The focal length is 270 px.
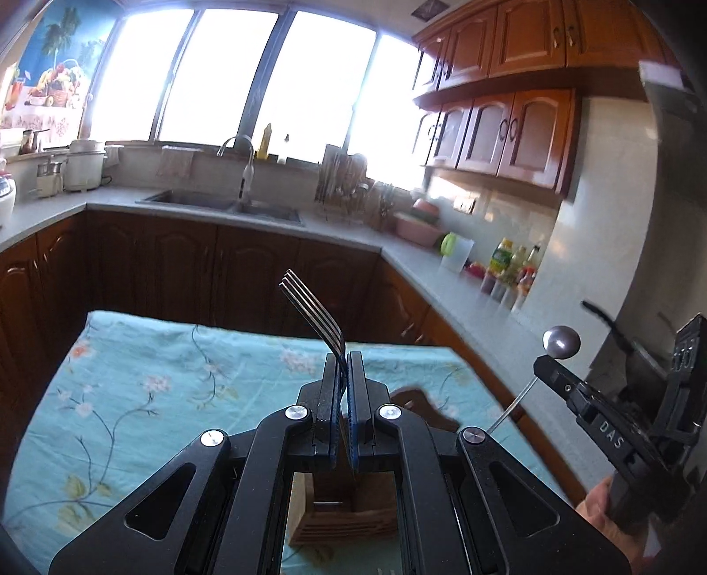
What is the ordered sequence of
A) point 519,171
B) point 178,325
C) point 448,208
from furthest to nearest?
point 448,208, point 519,171, point 178,325

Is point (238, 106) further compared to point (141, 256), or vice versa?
point (238, 106)

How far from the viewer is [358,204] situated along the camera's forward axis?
1461 millimetres

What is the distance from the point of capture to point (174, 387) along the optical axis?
1.019 feet

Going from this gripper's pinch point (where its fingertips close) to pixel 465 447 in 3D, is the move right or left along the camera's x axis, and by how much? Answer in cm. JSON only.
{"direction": "right", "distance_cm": 3.6}

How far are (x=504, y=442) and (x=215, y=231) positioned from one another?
114.3 centimetres

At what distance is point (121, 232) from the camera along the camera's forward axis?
887mm

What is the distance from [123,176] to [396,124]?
184.2 centimetres

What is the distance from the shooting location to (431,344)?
76.2 cm

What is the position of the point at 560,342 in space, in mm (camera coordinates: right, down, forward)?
(167, 39, 155)

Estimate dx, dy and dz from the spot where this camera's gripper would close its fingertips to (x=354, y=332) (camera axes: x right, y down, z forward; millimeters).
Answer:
(69, 175, 1225)

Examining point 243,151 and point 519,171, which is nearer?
point 519,171

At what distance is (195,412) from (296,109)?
69.17 inches

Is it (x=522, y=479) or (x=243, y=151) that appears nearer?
(x=522, y=479)

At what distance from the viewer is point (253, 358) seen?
1.366 feet

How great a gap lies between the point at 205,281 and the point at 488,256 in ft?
4.422

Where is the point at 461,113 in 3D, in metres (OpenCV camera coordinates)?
(0.617, -0.903, 1.080)

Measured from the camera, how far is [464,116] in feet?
3.451

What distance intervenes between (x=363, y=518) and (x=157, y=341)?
15.66 inches

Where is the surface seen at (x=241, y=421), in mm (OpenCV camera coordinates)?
(-126, 168, 305)

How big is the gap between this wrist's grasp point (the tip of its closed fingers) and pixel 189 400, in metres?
0.287

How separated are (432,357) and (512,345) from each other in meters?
0.256

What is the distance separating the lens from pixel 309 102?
1452 mm

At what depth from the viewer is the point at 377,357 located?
0.508 m

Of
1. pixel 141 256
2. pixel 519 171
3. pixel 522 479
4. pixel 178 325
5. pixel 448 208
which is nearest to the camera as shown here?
pixel 522 479

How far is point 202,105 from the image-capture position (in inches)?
50.94

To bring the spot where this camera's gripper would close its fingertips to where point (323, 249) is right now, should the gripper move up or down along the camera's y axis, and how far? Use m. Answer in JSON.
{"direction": "up", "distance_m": 0.208}
